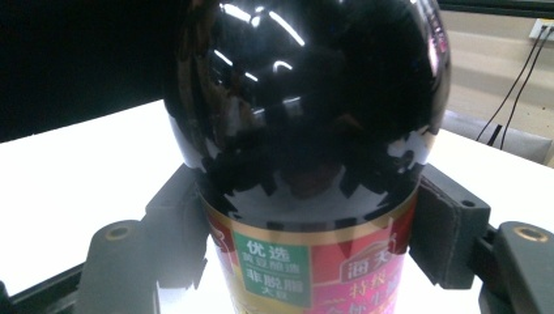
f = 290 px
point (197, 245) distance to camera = 82 millimetres
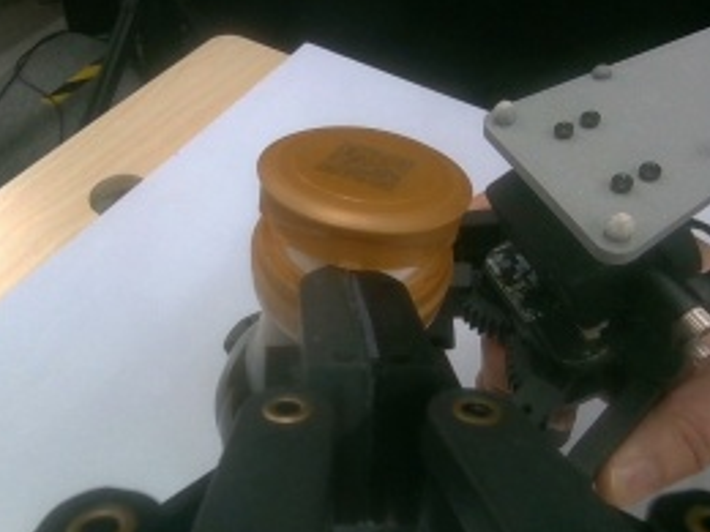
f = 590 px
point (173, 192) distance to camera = 440 millimetres
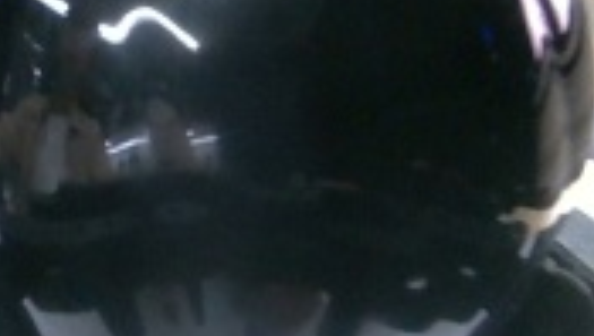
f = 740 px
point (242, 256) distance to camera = 61 millimetres
